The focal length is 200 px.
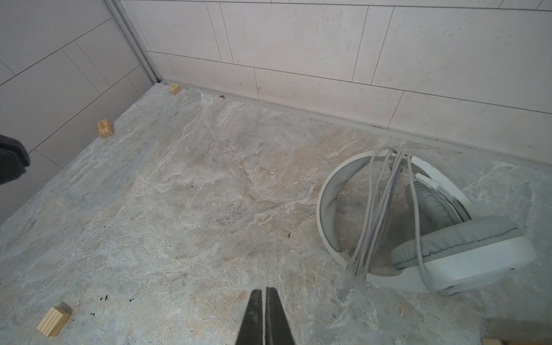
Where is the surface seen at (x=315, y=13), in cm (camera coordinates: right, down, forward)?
(7.0, -26.5, 38.9)

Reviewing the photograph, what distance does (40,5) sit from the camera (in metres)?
0.451

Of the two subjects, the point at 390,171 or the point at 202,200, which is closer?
the point at 390,171

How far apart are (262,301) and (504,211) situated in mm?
452

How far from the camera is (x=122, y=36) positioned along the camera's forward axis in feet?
1.982

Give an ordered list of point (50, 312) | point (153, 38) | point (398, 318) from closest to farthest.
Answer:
1. point (398, 318)
2. point (50, 312)
3. point (153, 38)

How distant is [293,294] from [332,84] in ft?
1.318

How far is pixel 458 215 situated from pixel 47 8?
34.25 inches

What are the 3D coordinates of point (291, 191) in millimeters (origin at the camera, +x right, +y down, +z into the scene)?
(28, 36, 399)

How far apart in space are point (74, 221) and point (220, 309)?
0.377 m

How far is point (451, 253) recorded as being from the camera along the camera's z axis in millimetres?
202

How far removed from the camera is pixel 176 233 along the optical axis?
0.370m

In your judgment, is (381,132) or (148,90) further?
(148,90)

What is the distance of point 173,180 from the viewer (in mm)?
439

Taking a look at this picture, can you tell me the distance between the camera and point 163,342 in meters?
0.277

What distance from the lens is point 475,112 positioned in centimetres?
39.5

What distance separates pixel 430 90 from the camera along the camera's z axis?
0.399 meters

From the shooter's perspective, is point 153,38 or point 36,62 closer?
point 36,62

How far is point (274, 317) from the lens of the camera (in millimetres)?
70

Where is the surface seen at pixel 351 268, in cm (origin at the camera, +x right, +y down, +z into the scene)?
(9.9, 12.0, 27.2)

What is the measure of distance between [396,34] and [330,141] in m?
0.195

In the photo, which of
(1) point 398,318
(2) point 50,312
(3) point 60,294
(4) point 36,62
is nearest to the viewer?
(1) point 398,318

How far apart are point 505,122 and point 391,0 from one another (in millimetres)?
278
